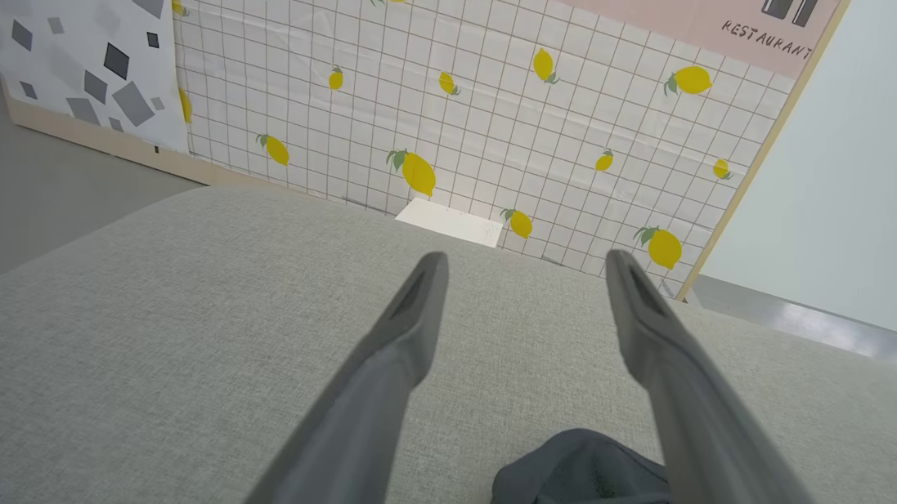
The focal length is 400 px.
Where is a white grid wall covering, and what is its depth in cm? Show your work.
Pixel: (513, 136)
Edge pixels: (175, 21), (737, 186)
Apparent size = √((737 - 175)² + (186 - 21)²) = 586 px
Real size ≈ 117.5 cm
Distance from the camera = focal length · real size / apparent size = 400 · 117.5 / 586 = 80.2 cm
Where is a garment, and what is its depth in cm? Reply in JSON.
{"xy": [582, 493], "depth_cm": 20.9}
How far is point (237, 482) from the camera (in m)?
0.180
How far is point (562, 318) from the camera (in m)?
0.337
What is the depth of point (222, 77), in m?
0.832
